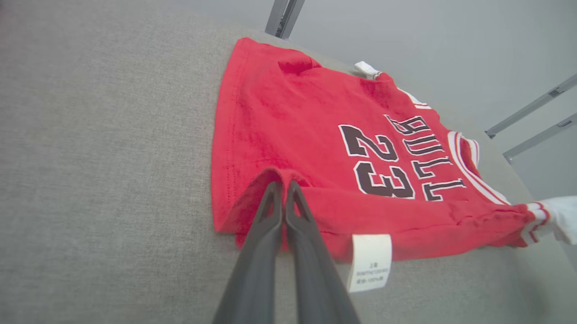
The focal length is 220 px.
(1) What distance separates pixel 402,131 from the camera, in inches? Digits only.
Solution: 11.4
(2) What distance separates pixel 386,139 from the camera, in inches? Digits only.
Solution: 10.8
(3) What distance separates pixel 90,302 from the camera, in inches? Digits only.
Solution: 4.3
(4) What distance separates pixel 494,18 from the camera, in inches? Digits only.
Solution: 22.5
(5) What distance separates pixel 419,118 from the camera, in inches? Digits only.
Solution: 11.8
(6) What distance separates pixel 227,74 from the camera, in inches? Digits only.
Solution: 8.9
